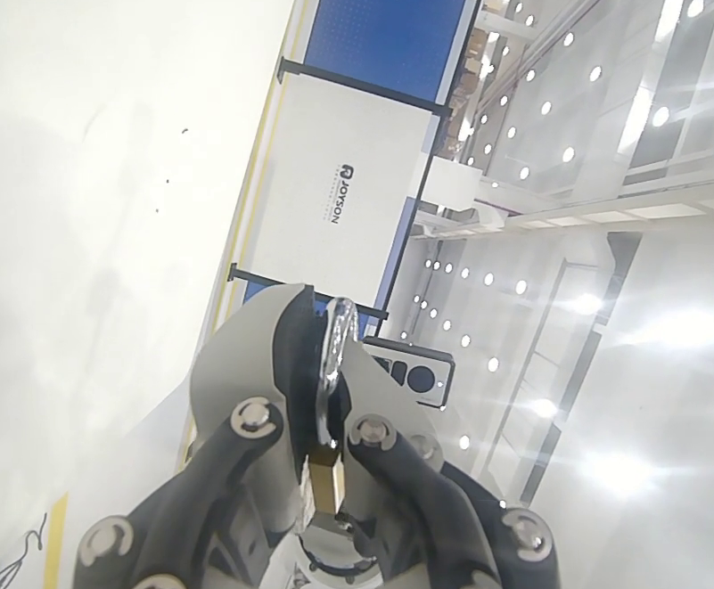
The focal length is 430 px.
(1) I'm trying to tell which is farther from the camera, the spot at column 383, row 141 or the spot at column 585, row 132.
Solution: The spot at column 585, row 132
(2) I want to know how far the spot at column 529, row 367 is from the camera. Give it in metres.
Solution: About 5.65 m
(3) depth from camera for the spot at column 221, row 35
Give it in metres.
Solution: About 0.38 m
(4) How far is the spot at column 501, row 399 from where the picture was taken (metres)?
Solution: About 6.21 m
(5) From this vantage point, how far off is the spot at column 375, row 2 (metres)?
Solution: About 2.75 m
